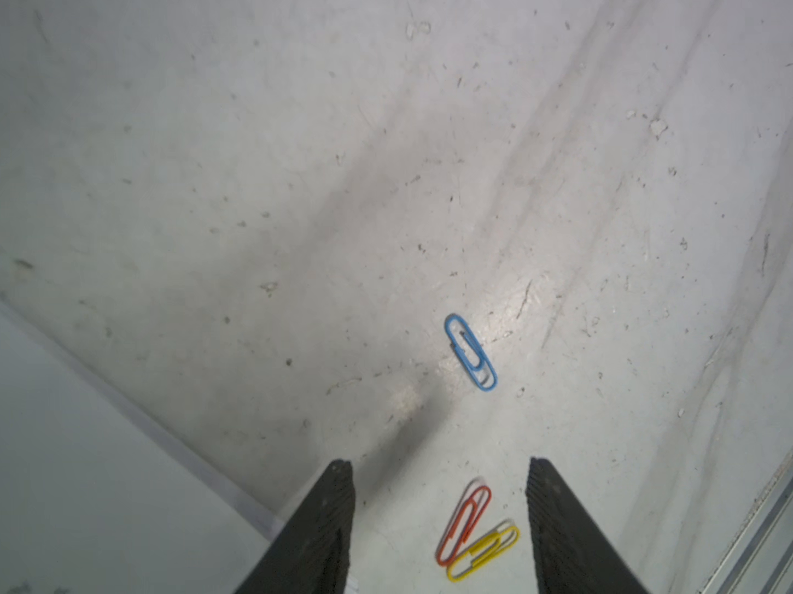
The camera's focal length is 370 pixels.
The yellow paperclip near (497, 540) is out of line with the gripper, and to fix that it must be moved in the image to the left.
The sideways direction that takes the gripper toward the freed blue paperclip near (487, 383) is right.
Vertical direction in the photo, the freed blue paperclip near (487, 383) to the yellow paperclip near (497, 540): down.
